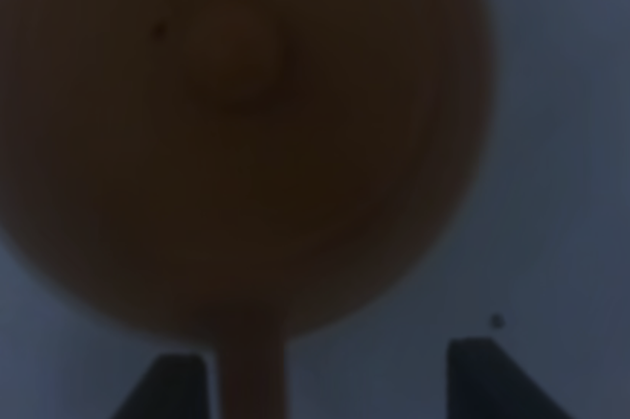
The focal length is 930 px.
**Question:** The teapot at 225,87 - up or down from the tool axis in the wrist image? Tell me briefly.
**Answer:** Up from the camera's view.

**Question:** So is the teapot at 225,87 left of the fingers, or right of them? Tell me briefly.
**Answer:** Should be left.

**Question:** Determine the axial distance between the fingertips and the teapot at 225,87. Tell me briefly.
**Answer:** 7.7cm in the pointing direction.

